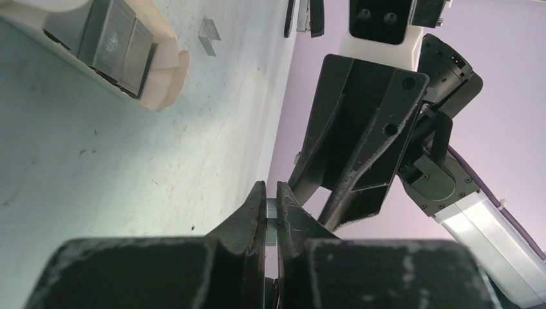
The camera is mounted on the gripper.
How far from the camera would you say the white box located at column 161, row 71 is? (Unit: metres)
It's 0.116 m away.
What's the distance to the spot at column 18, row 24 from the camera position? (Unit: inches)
It's 2.5 in away.
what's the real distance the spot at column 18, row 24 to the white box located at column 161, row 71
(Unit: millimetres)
About 53 mm.
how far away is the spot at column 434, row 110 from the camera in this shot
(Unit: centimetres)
I'd say 26.0 cm.
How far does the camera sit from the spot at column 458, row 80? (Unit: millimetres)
241 mm or so.
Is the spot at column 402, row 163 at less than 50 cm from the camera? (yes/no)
yes
